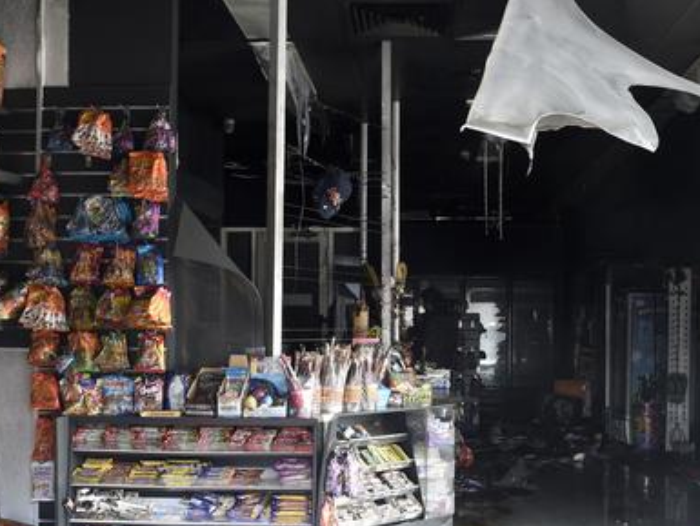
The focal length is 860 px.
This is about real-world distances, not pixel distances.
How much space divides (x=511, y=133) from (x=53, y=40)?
131 inches

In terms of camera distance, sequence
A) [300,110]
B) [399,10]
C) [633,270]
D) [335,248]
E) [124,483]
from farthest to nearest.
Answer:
[633,270]
[335,248]
[300,110]
[399,10]
[124,483]

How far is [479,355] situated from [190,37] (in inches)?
288

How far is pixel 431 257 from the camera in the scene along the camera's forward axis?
45.7ft

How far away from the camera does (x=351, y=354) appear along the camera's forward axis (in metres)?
4.73

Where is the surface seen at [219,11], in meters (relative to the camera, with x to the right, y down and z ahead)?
(-0.84, -1.63, 5.63)

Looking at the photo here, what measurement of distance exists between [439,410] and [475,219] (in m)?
8.93

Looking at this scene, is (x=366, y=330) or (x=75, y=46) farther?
(x=366, y=330)

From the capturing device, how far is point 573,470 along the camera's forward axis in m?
8.83

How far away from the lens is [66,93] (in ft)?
15.6

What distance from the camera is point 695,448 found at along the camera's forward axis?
9415 mm

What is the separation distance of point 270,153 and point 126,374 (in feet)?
4.79

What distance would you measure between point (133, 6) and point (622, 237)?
8233 millimetres

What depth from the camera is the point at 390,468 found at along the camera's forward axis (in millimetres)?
5010

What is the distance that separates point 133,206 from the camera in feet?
14.9

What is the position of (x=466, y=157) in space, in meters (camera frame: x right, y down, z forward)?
(1.45, -1.31, 10.56)

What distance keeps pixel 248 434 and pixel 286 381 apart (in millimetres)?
318

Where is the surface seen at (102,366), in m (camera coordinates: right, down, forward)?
(-1.26, 0.53, 4.45)

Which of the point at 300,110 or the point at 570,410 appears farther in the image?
the point at 570,410

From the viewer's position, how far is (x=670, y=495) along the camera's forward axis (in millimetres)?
7650

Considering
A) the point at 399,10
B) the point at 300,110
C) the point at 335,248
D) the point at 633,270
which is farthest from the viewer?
the point at 633,270

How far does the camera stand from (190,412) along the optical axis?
4.31 metres

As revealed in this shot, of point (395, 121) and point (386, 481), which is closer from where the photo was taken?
point (386, 481)
